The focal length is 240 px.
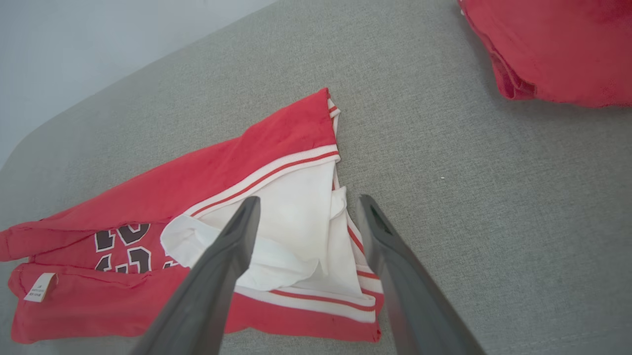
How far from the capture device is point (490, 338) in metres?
0.161

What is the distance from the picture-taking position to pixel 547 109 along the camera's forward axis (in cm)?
18.2

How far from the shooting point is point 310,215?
0.614ft

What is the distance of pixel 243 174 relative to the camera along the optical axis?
0.214 m

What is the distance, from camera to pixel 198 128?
0.276 m

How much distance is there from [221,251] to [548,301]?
8.17 inches

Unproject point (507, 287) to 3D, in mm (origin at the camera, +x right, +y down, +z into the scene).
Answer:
(131, 63, 163)

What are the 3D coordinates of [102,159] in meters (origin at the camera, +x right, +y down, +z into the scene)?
(-0.284, -0.049, 0.314)

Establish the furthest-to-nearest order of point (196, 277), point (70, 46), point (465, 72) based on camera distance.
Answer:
point (70, 46) → point (465, 72) → point (196, 277)

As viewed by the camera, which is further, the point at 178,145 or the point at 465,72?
the point at 178,145

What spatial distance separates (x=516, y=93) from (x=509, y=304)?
0.149 meters

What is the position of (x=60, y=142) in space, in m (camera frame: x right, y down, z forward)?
(-0.420, -0.087, 0.379)

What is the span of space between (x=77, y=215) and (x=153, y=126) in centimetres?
13.2

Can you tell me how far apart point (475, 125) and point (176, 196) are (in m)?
0.268

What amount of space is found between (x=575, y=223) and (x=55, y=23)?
2.812ft

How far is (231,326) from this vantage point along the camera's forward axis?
0.636 ft

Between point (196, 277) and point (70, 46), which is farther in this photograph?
point (70, 46)

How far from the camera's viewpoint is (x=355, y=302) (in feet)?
0.546

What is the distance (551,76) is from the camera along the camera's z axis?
0.507 ft

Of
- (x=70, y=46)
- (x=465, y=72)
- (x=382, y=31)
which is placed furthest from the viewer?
(x=70, y=46)

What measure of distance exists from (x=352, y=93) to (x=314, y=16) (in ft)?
0.502

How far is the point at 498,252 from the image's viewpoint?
6.59 inches

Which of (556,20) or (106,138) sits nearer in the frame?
(556,20)
